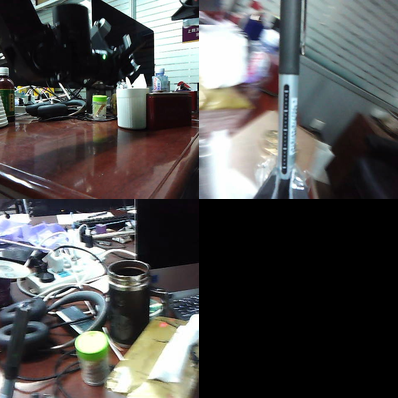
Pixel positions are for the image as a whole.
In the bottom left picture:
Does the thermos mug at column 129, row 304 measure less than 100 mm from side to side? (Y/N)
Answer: Y
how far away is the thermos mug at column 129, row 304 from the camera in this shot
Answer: 482 mm
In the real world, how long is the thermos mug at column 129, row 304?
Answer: 171 mm
